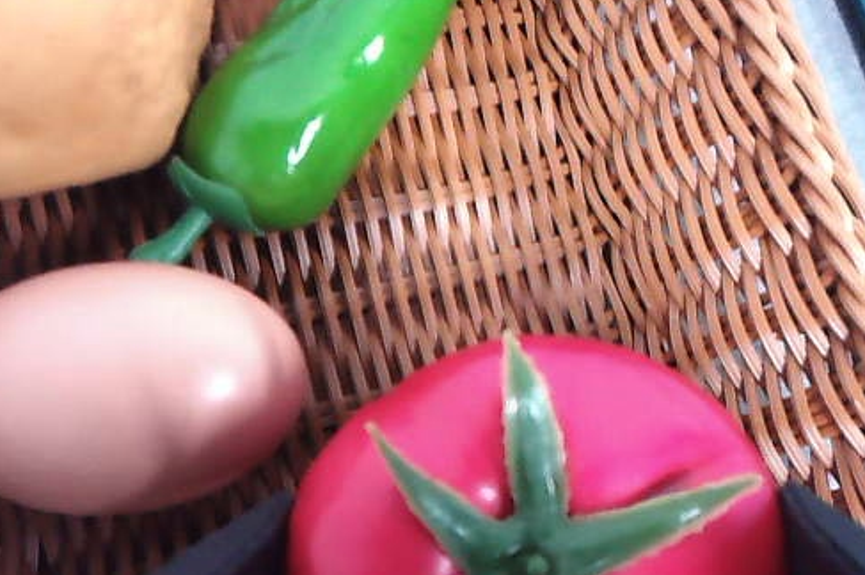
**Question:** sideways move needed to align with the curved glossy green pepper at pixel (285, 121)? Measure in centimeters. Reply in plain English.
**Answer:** Seen from the wrist camera, the curved glossy green pepper at pixel (285, 121) is offset from the fingertips by 5.0 centimeters left.

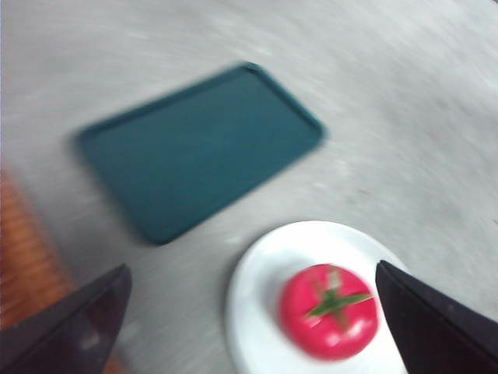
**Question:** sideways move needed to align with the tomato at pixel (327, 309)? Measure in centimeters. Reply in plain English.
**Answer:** Seen from the wrist camera, the tomato at pixel (327, 309) is offset from the fingertips by 5.5 centimeters right.

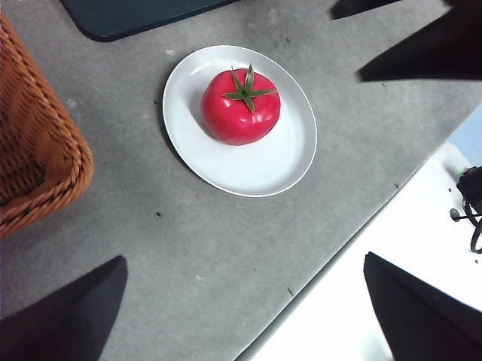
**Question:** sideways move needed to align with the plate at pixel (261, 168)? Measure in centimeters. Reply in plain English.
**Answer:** Seen from the wrist camera, the plate at pixel (261, 168) is offset from the fingertips by 1.6 centimeters right.

